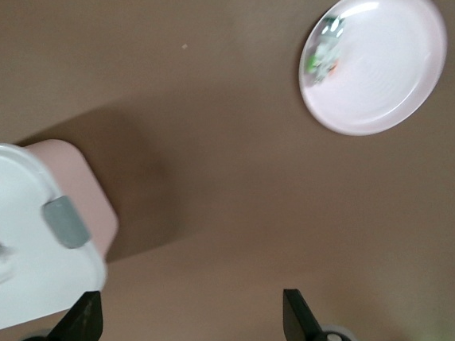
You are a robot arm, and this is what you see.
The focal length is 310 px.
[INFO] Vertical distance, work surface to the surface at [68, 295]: 15.5 centimeters.
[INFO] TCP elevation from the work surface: 33.9 centimeters.
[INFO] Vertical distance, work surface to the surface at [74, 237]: 15.7 centimeters.
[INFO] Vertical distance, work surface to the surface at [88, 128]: 0.0 centimeters.
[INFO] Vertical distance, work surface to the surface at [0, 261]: 15.6 centimeters.
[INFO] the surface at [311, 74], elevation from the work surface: 2.7 centimeters.
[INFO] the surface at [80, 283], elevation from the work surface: 15.6 centimeters.
